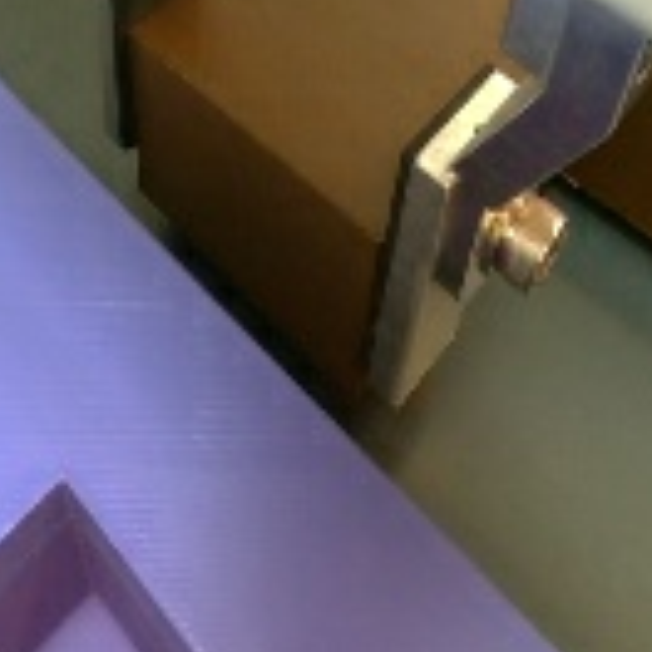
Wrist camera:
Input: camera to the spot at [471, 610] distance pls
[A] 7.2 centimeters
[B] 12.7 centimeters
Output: [A] 7.2 centimeters
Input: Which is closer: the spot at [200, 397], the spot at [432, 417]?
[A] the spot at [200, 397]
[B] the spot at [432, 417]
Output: [A] the spot at [200, 397]
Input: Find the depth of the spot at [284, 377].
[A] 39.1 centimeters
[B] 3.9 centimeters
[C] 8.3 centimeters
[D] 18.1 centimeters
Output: [C] 8.3 centimeters
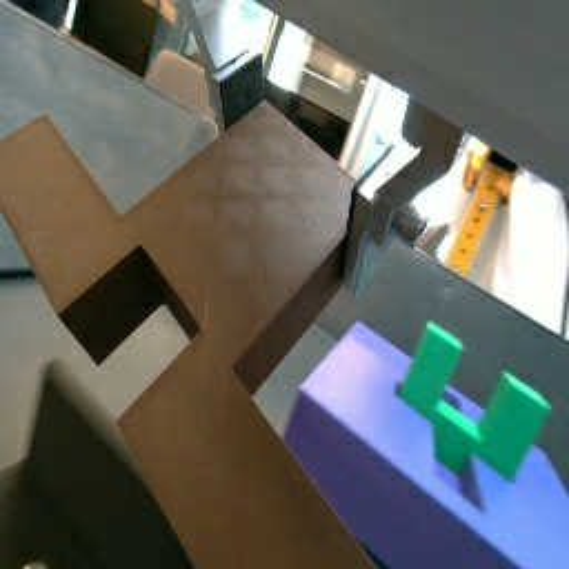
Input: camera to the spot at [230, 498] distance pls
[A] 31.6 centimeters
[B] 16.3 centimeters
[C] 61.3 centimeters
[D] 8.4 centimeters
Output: [D] 8.4 centimeters
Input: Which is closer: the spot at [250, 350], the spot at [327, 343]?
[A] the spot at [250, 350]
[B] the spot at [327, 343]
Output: [A] the spot at [250, 350]
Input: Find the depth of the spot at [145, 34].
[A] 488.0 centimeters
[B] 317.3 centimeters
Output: [B] 317.3 centimeters
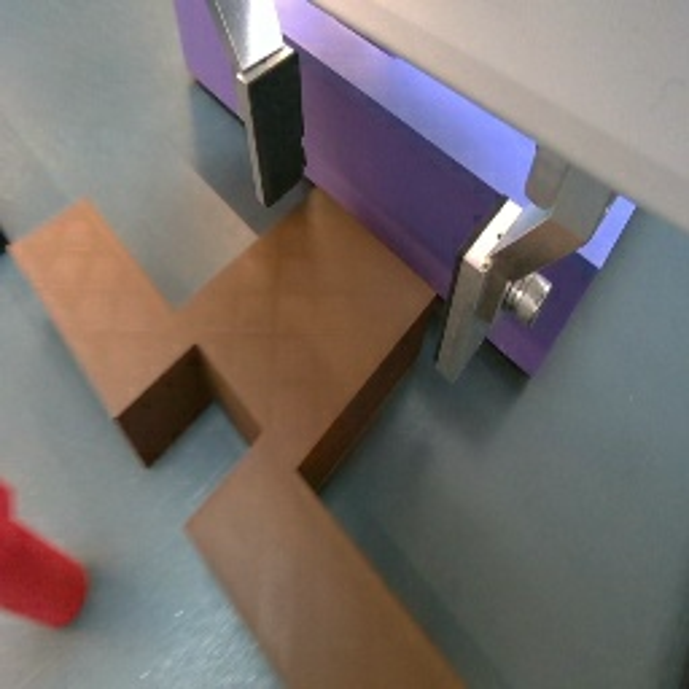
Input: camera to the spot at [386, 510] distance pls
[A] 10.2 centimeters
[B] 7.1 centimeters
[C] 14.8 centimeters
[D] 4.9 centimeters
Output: [C] 14.8 centimeters
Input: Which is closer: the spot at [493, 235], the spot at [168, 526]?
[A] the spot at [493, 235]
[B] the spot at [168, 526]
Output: [A] the spot at [493, 235]
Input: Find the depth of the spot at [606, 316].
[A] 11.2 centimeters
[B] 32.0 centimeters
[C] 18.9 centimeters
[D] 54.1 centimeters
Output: [C] 18.9 centimeters
